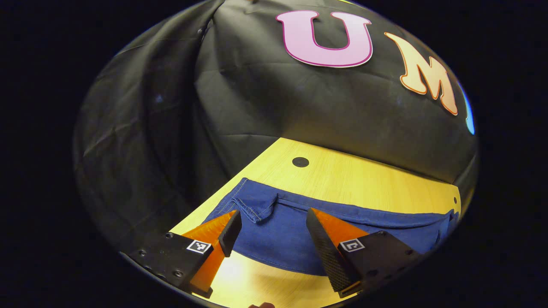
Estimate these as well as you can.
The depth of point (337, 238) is 3 inches.
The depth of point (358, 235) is 3 inches.
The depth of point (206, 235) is 3 inches.
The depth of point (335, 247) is 3 inches.
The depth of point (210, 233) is 3 inches.
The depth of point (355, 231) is 3 inches.
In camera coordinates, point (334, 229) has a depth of 4 inches.
